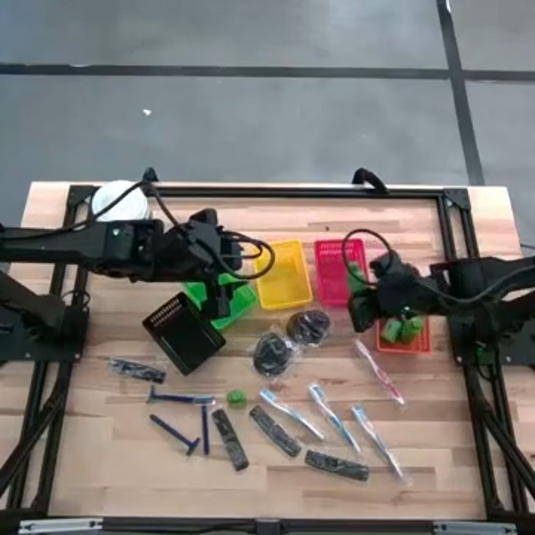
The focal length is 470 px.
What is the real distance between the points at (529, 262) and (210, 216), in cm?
49.0
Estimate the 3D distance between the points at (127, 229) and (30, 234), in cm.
13.0
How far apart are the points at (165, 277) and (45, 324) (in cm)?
33.8
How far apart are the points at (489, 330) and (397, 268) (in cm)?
24.7
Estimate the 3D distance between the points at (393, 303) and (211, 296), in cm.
28.1
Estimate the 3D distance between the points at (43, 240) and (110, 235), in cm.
9.1
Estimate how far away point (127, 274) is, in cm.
65.7
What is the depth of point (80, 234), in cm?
64.9
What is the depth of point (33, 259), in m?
0.65
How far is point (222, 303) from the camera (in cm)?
75.0
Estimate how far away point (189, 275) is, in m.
0.72
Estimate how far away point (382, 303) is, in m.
0.83
